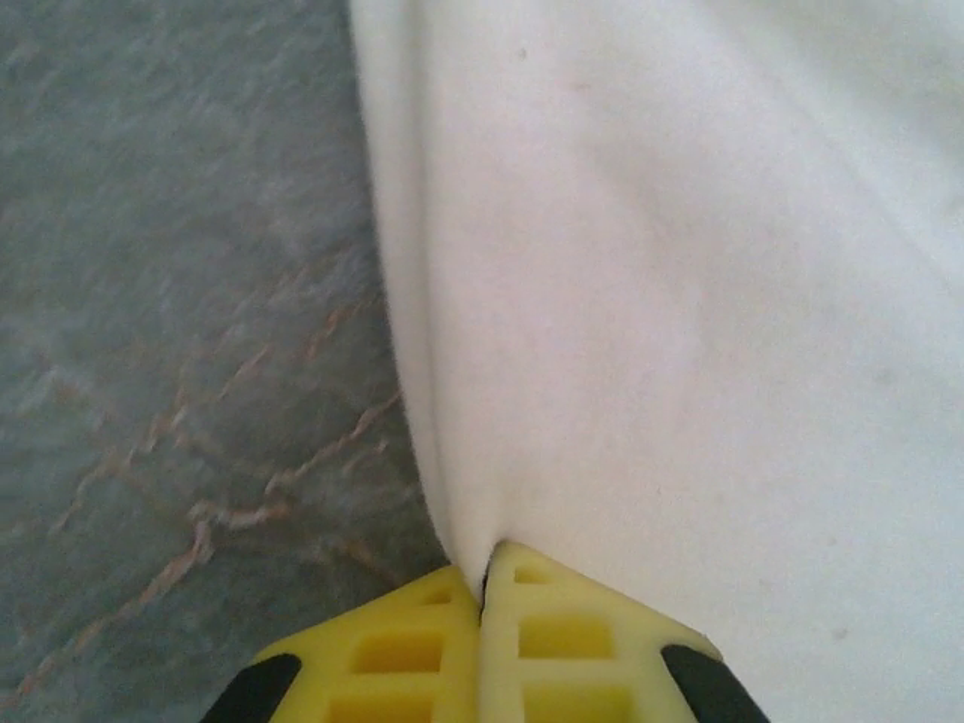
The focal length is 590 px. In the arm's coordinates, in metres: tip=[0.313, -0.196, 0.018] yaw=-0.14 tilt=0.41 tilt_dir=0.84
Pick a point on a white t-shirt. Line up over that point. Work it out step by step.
White t-shirt: pixel (671, 219)
Going straight down, the gripper lands at: (476, 569)
Error right in the picture ≈ 0.032 m
Error up in the picture ≈ 0.057 m
Picture right, in the arm's axes = (cos(yaw), sin(yaw)) = (cos(-0.14), sin(-0.14)) = (0.990, -0.140)
Picture up, in the arm's axes = (-sin(yaw), cos(yaw)) = (0.140, 0.990)
Move = error right × picture right + error up × picture up = 0.032 × (0.990, -0.140) + 0.057 × (0.140, 0.990) = (0.040, 0.052) m
Goal = tip + move = (0.313, -0.196) + (0.040, 0.052) = (0.353, -0.144) m
Length of the move = √(0.040² + 0.052²) = 0.066 m
Lined up already (within 0.02 m)? 0.066 ≥ 0.02, so no
